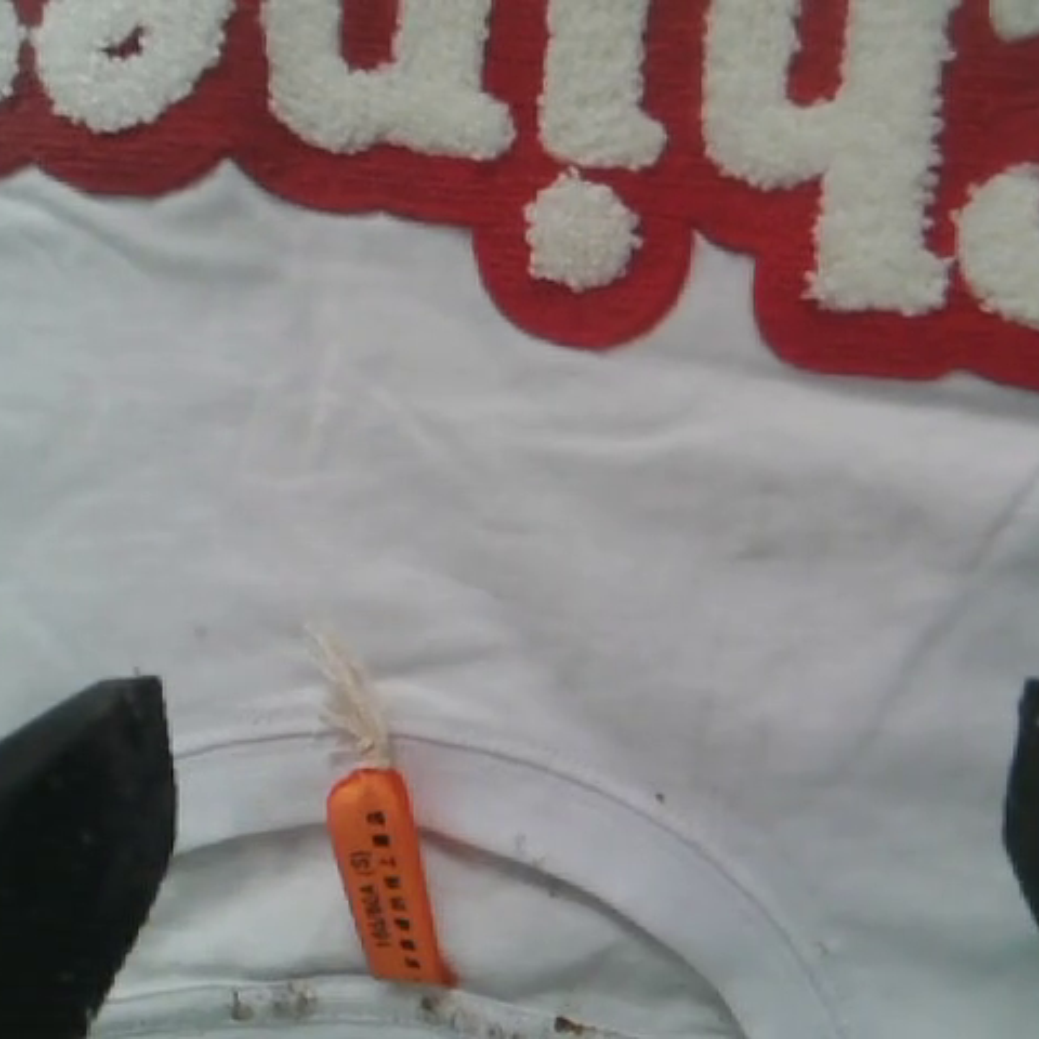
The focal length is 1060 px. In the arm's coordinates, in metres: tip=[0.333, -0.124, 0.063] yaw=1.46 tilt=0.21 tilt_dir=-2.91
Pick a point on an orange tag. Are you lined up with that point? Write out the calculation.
Orange tag: at (386, 877)
Spot straight below the gripper: (625, 576)
Error right in the picture ≈ -0.042 m
Error up in the picture ≈ -0.052 m
Picture right, in the arm's axes = (cos(yaw), sin(yaw)) = (cos(1.46), sin(1.46)) = (0.111, 0.994)
Picture up, in the arm's axes = (-sin(yaw), cos(yaw)) = (-0.994, 0.111)
Move = error right * picture right + error up * picture up = -0.042 * (0.111, 0.994) + (-0.052) * (-0.994, 0.111) = (0.047, -0.048) m
New position = tip + move = (0.333, -0.124) + (0.047, -0.048) = (0.380, -0.172) m
Distance to move = sqrt(0.047^2 + (-0.048)^2) = 0.067 m
Lined up (within 0.02 m)? 0.067 >= 0.02, so no
